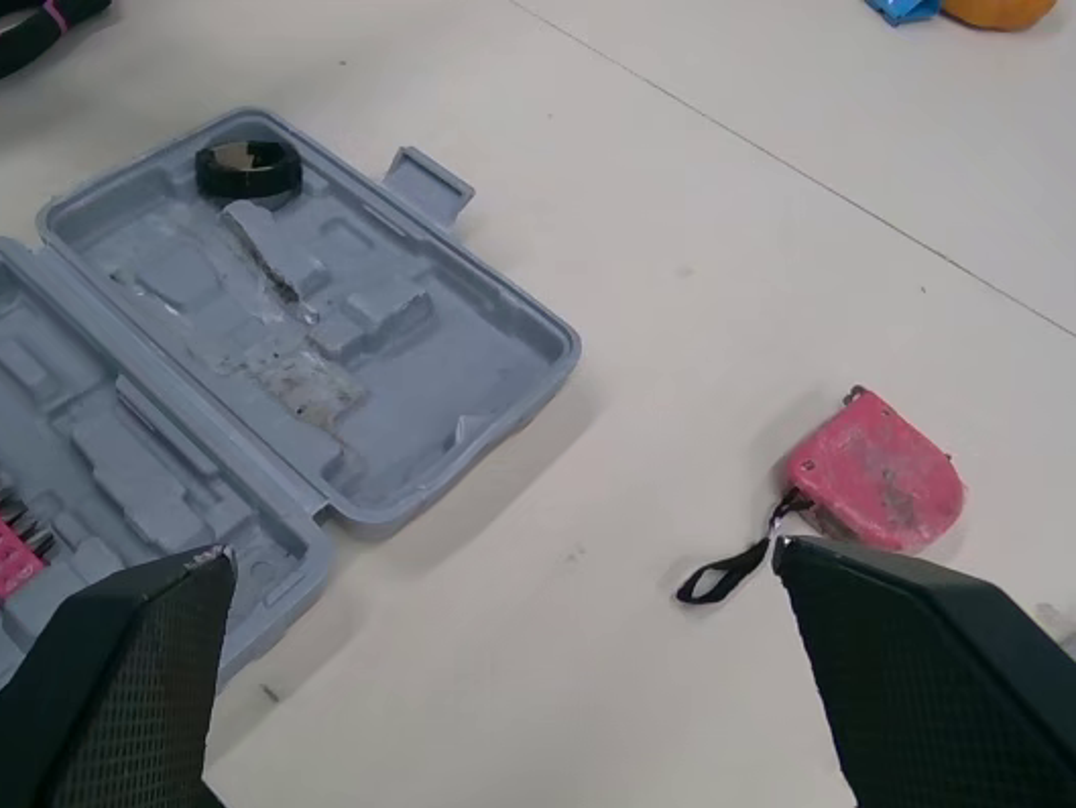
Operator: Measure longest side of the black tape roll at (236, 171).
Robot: 0.046 metres
